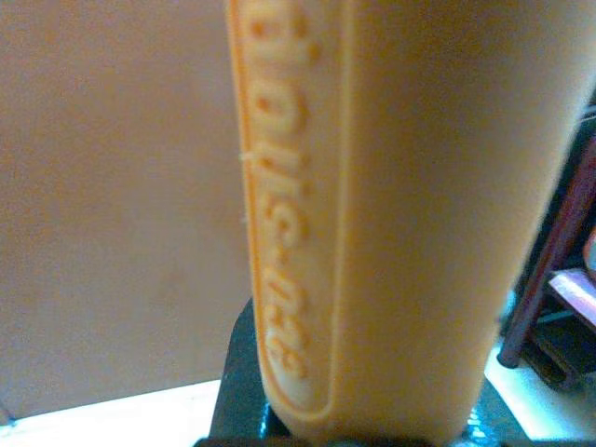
(1) Can you tell how far the surface at (366,374) is from the camera?
A) 12.2 centimeters
B) 2.8 centimeters
C) 5.8 centimeters
Solution: C)
(2) what is distance of the surface at (332,413) to the camera
A) 3.3 centimeters
B) 6.3 centimeters
Solution: B)
(3) Quick check: how far is the surface at (59,414) from the surface at (332,413)?
A) 104.9 centimeters
B) 148.8 centimeters
Solution: A)
